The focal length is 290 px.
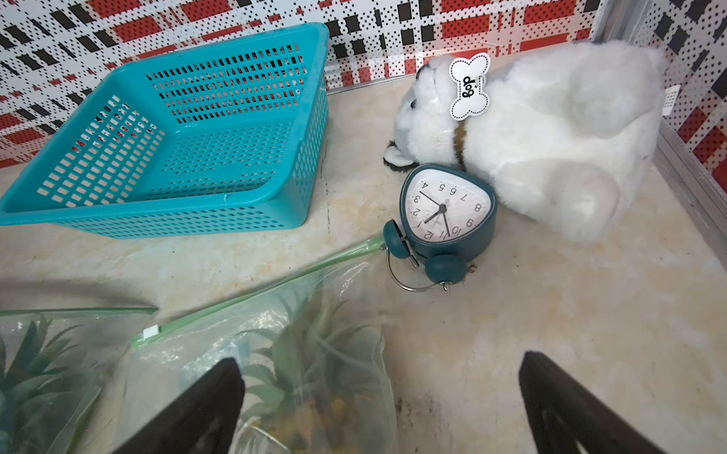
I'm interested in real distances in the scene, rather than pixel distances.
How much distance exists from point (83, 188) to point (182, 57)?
0.688ft

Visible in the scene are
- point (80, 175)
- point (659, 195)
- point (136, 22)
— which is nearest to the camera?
point (659, 195)

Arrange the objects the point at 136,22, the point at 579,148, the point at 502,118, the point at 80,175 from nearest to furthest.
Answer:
the point at 579,148 → the point at 502,118 → the point at 80,175 → the point at 136,22

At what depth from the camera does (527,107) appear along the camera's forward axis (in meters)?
0.22

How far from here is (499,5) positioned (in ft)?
1.27

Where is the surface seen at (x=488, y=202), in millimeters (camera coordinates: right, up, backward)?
(109, 20, -245)

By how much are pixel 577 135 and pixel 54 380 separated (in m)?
0.51

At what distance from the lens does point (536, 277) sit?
0.26 m

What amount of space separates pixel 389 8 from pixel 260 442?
483mm

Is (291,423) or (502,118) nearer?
(291,423)

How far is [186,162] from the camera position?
1.544ft

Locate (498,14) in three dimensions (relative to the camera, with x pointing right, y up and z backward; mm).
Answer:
(195, 285, -397)

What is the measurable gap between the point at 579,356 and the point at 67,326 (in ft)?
1.68

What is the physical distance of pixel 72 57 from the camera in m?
0.48

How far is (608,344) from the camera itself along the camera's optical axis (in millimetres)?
222

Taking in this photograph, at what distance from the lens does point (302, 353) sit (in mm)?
216

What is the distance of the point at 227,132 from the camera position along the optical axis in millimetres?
485

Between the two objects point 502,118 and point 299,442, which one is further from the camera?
point 502,118

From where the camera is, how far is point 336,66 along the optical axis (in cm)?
48.4

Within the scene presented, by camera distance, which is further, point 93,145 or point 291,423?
point 93,145

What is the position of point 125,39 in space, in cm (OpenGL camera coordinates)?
(-36.5, 27.0, -45.7)

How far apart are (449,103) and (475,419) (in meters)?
0.25

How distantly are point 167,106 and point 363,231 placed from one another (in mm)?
403
